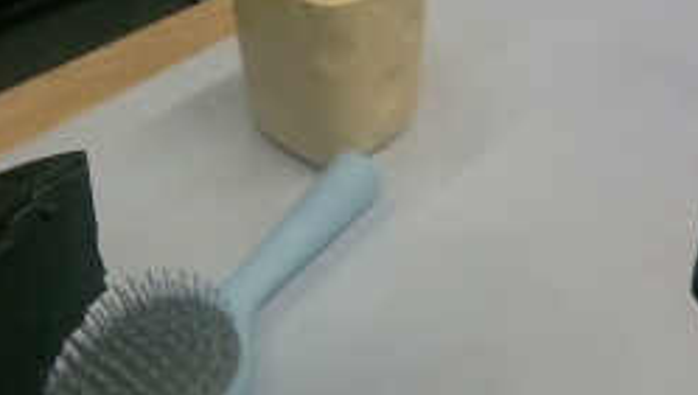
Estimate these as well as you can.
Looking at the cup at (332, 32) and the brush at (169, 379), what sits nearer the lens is the brush.
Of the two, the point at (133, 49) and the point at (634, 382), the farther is the point at (133, 49).
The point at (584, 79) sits 41.4 cm from the camera.
